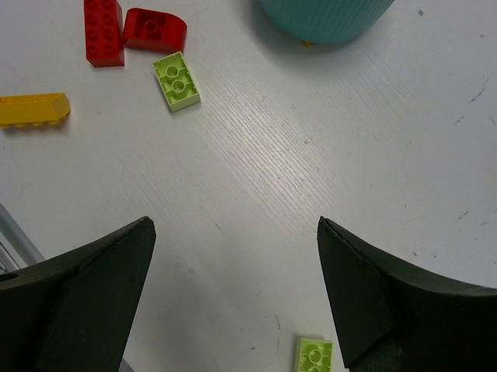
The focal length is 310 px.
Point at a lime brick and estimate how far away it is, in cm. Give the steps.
Location: (312, 357)
Edge pixels: (295, 354), (332, 356)
Span in pixels = √((332 − 295)² + (356 − 354)²) = 37 px
True span ≈ 3.6 cm
Depth = focal length × true span / span in pixels = 310 × 3.6 / 37 = 30.2 cm
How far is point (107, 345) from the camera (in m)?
0.101
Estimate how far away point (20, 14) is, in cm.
31.7
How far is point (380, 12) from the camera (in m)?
0.273
